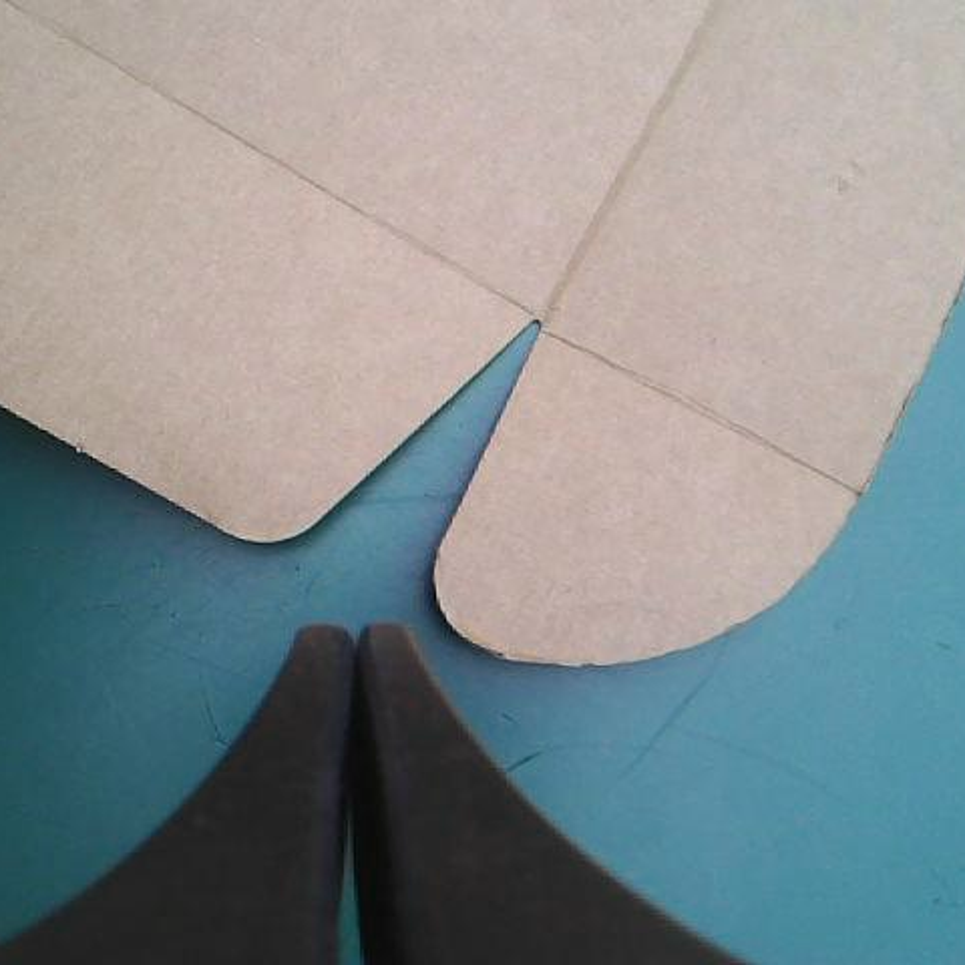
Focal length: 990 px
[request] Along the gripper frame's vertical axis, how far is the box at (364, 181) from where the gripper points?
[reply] up: 4.2 cm
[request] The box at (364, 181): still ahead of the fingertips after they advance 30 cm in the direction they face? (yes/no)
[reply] no
